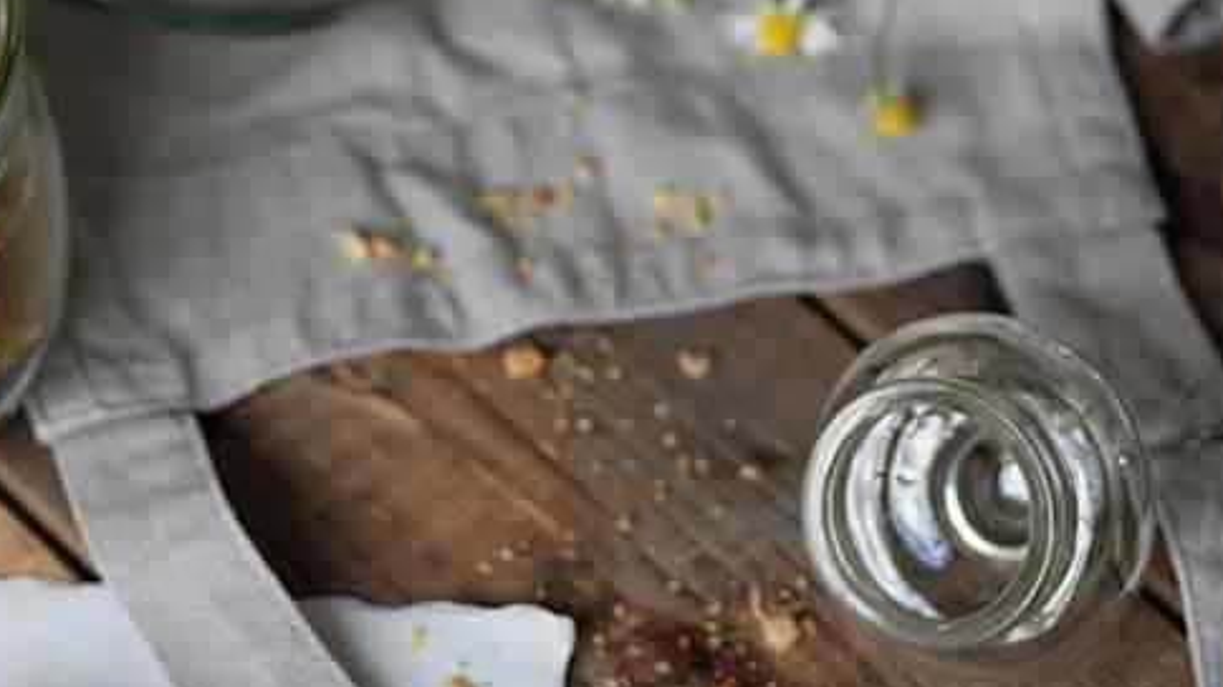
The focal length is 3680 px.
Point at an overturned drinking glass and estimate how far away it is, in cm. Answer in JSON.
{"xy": [979, 496], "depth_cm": 68.3}
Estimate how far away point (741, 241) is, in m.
0.727
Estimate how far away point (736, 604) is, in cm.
68.2
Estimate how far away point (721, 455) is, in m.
0.701
